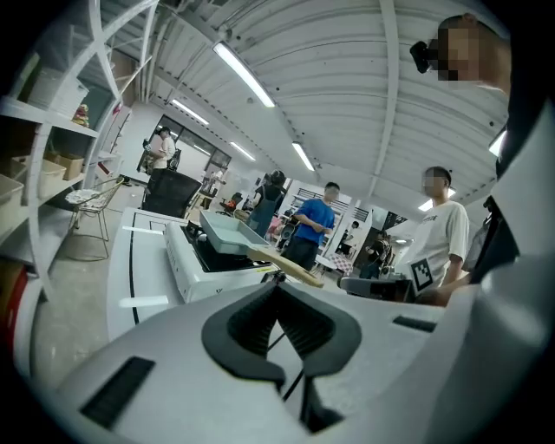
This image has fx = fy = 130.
From where this photo was taken, how far away is the point at <315, 217>? Give it in m. No need to be exact.

1.6

How far off is the pan @ <227, 233> from whoever took this picture? Give it in m. No need to be exact.

0.4

Looking at this photo, is the point at <377, 194> or the point at <348, 144> farther from where the picture was taken?

point at <377, 194>

is the point at <291, 136> nearer to camera compared to the point at <290, 191>
True or false?

true

What's the spatial distance between the pan @ <227, 233> and the point at <284, 122>? Give it in m. No need to be exact.

2.9

distance from the point at <377, 194> to the point at <184, 187>? Give it in m. No need to be exact.

4.6

